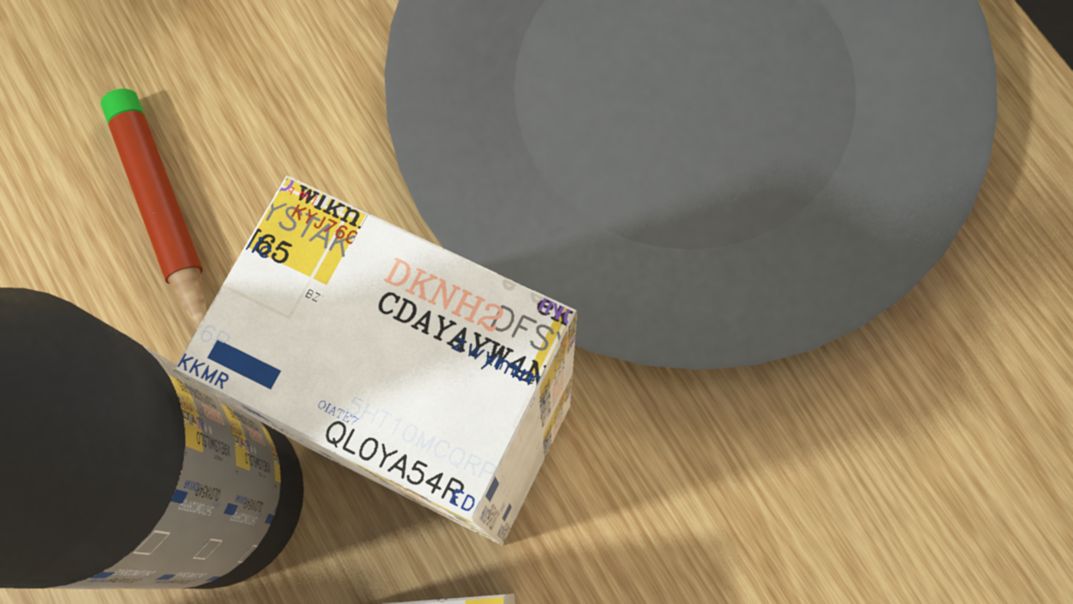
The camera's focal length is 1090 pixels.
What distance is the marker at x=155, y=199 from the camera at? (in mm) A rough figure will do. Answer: It's roughly 470 millimetres from the lens.
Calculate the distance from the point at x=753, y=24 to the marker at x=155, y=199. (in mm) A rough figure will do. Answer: About 279 millimetres, straight-line.
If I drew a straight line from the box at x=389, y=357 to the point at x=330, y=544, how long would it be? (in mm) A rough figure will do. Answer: They're about 177 millimetres apart.
